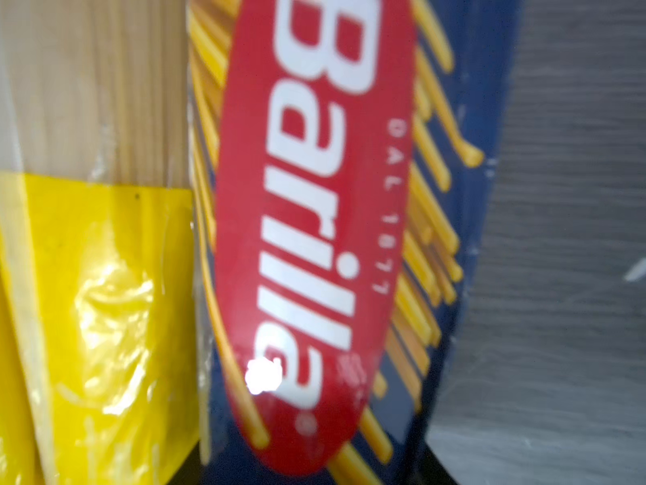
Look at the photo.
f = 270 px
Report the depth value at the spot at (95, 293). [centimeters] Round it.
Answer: 7 centimeters.
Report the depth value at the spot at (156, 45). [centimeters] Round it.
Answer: 6 centimeters.
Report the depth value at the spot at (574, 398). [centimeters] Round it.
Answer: 10 centimeters.
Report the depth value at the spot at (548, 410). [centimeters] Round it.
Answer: 11 centimeters.
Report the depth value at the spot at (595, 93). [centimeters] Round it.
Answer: 9 centimeters.
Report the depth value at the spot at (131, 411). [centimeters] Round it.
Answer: 8 centimeters.
